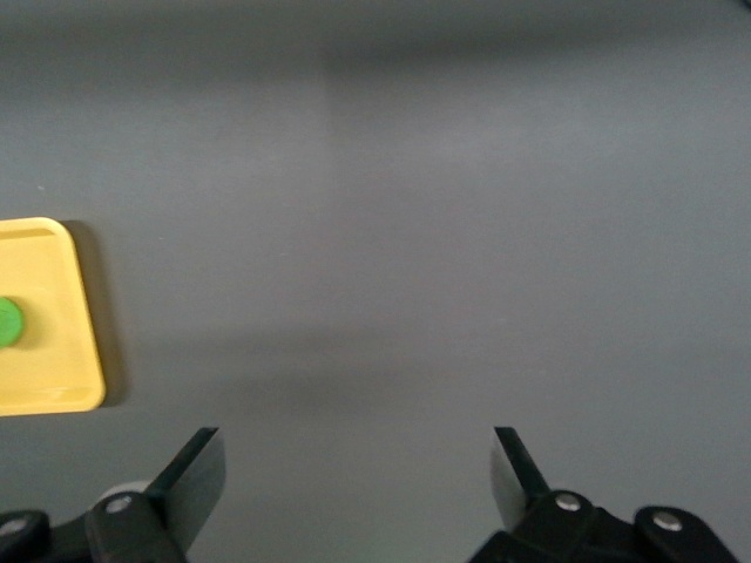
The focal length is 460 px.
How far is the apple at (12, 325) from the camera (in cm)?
63.5
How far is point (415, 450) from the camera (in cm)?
61.5
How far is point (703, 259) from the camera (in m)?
0.541
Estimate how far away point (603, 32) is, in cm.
50.5
